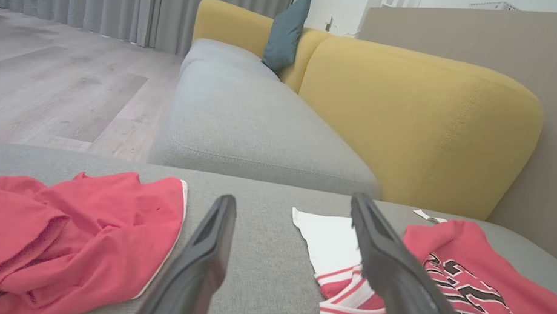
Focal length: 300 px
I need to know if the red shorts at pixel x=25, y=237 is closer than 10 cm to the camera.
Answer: Nope.
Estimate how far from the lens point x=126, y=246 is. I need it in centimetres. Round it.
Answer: 23 cm.
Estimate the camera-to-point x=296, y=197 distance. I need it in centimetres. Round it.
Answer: 46 cm.
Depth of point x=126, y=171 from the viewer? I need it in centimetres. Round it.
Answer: 41 cm.
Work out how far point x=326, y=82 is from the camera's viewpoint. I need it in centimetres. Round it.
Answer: 135 cm.
